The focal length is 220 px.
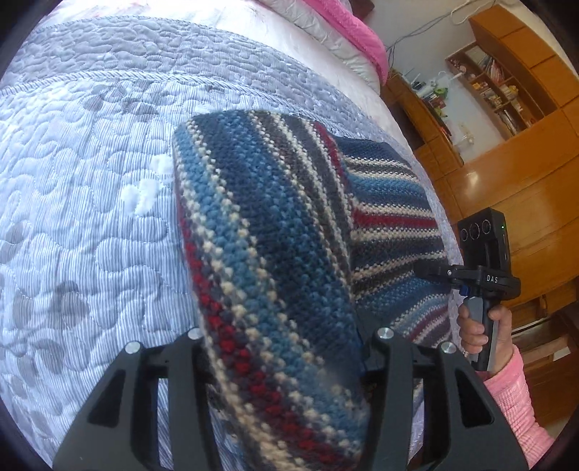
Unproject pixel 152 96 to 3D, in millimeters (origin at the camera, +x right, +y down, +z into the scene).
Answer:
(-109, -113, 124)

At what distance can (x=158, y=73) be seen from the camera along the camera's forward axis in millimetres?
129

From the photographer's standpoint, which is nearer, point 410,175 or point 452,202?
point 410,175

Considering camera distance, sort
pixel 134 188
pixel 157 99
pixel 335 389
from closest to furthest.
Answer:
pixel 335 389 → pixel 134 188 → pixel 157 99

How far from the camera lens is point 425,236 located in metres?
0.172

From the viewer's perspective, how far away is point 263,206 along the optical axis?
0.081 metres

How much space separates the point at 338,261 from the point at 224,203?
0.168ft

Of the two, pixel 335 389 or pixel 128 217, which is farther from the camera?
pixel 128 217

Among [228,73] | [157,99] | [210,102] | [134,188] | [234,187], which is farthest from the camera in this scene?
[228,73]

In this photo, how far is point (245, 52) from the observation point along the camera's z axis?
0.688 ft

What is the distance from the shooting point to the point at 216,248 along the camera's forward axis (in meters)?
0.073

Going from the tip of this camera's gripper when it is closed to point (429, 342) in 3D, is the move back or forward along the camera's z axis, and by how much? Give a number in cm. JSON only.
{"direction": "forward", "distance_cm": 2.3}

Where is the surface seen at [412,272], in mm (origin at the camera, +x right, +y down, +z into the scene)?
(99, 27, 160)

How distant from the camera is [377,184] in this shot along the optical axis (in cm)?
15.6

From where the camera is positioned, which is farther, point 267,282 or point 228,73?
point 228,73

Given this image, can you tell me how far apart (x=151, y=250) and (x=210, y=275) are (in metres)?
0.057

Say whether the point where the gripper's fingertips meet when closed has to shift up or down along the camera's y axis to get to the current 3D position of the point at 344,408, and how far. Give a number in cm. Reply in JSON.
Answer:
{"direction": "down", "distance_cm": 2.3}

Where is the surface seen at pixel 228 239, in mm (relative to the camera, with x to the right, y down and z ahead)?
(-21, 0, 74)

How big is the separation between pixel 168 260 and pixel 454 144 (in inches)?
91.11

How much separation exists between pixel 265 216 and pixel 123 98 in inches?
6.14

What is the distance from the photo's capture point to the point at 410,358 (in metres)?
0.061

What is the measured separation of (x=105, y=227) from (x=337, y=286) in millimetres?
121

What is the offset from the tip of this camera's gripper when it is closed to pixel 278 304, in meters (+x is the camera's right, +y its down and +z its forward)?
(-0.004, -0.013, -0.060)

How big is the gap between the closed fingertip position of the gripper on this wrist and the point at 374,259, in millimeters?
58

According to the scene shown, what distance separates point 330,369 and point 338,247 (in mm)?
50

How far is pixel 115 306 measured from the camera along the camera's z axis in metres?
0.080

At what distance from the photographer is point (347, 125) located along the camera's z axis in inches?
11.90
